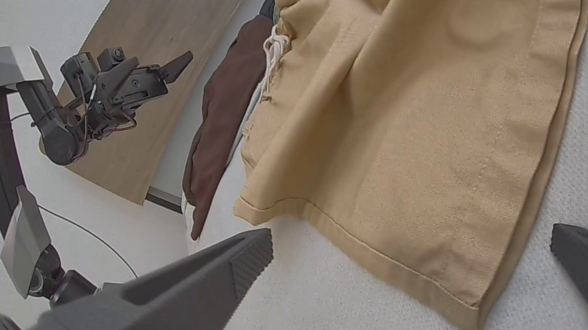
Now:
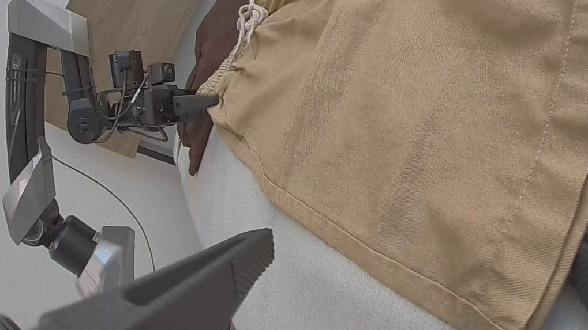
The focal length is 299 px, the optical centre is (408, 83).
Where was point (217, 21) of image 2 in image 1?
[223, 80]
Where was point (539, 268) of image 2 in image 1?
moved
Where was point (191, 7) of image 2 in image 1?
[204, 56]
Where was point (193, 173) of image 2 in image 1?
[195, 237]
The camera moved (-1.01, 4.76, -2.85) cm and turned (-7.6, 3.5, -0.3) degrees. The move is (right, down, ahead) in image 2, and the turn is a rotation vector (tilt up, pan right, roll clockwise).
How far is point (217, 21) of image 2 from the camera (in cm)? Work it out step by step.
Same point in image 1: (223, 80)
Lens distortion: too large to triangulate
Depth ~ 51.1 cm
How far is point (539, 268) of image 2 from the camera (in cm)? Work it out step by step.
Same point in image 1: it moved, so can't triangulate
Depth ~ 7.8 cm
